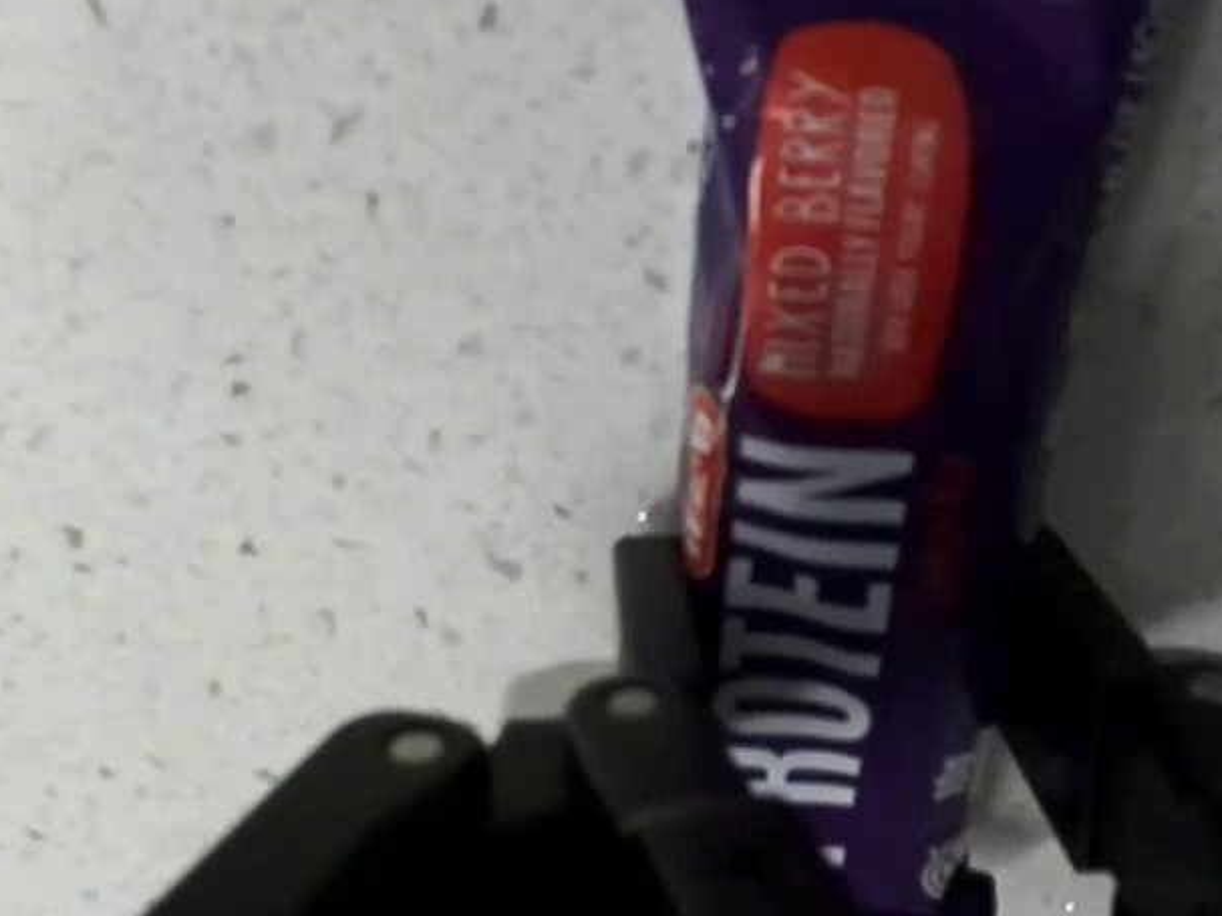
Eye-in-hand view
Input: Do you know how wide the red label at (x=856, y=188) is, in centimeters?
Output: ~1.8 cm
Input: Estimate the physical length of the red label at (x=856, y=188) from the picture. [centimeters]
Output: ~3.5 cm
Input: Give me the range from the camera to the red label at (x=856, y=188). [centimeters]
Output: ~12.4 cm
